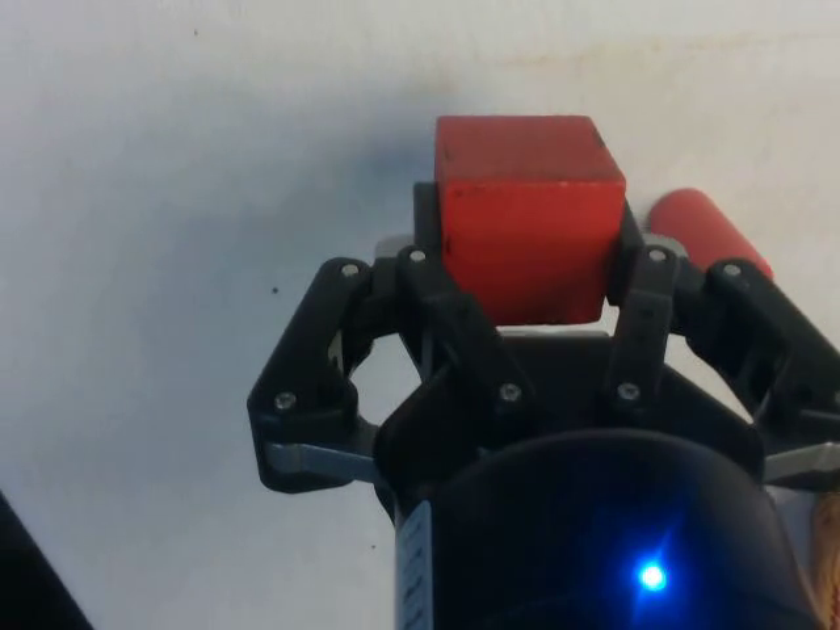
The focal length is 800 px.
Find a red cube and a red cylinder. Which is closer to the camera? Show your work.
Red cube: at (528, 217), depth ≈ 19.0 cm
Red cylinder: at (704, 229), depth ≈ 32.4 cm
Depths: 19.0 < 32.4
Closer to the camera: red cube
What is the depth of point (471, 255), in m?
0.196
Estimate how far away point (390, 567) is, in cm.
48.2
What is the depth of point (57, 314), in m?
0.357
